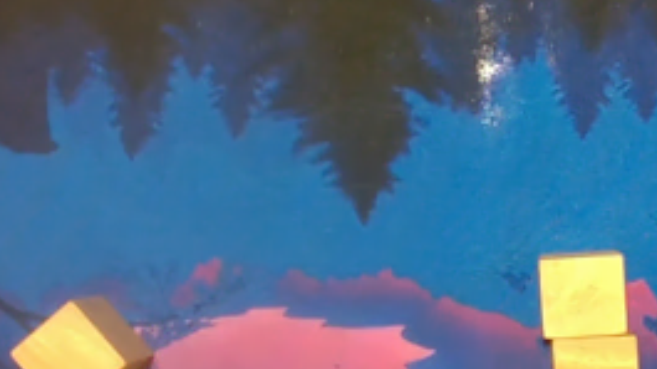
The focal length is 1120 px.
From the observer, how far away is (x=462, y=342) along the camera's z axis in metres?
0.420

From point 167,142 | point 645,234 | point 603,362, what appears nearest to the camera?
point 603,362

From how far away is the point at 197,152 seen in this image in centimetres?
44.0

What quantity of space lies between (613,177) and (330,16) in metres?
0.123

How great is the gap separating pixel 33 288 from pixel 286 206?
0.330ft

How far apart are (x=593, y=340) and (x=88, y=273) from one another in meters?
0.193

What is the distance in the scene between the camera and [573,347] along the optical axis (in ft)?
1.262

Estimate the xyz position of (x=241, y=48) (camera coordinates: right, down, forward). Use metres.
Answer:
(-0.032, -0.051, 0.439)

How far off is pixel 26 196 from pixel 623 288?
22.8 cm

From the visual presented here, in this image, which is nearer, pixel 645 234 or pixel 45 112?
pixel 645 234

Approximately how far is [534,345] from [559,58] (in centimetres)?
10.9

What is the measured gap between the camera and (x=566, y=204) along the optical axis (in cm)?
41.6

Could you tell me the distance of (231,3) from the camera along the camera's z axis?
44.0 centimetres

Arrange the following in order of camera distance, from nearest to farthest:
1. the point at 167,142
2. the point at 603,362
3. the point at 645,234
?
the point at 603,362 → the point at 645,234 → the point at 167,142

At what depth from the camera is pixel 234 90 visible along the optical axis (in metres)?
0.438

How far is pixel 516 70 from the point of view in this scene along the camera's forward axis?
1.382 ft

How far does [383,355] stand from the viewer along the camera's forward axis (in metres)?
0.425

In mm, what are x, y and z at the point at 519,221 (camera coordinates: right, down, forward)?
(72, 14, 419)

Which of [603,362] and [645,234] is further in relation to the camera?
[645,234]

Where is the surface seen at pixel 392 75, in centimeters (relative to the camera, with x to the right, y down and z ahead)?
(2.4, -4.1, 42.9)

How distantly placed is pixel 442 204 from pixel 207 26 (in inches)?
4.38

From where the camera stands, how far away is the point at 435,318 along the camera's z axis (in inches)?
16.63

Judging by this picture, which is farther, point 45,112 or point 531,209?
point 45,112
